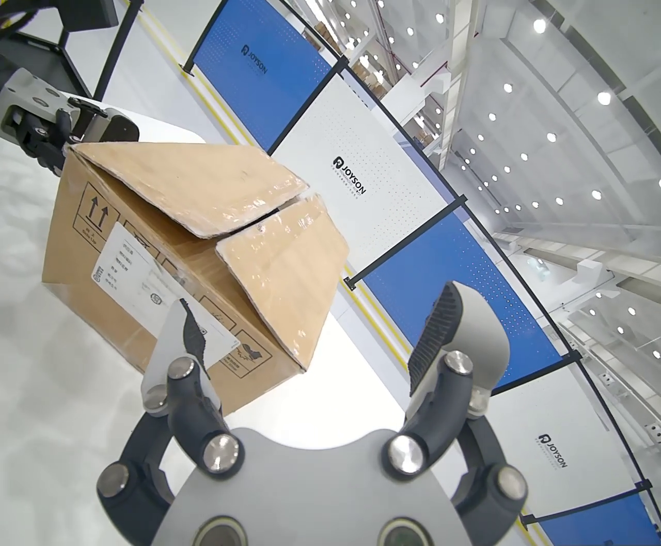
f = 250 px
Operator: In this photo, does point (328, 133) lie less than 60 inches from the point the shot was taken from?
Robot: no
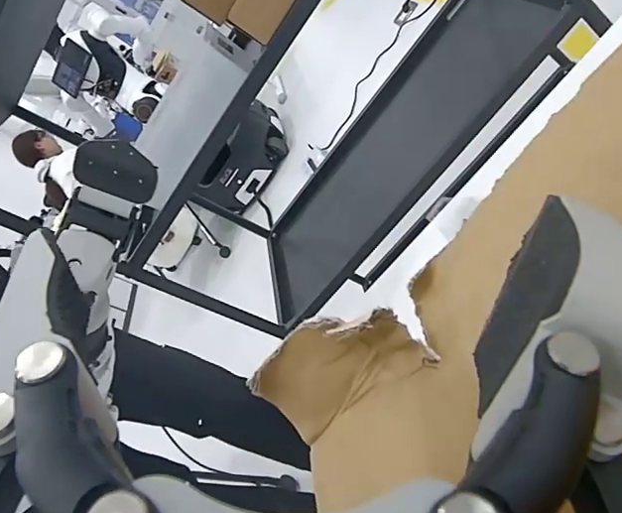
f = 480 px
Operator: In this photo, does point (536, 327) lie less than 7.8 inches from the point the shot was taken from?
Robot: yes
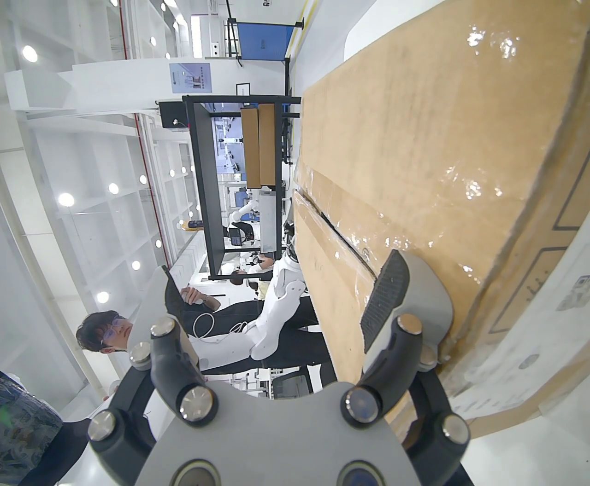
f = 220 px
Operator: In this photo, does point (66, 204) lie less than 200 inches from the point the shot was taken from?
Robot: yes
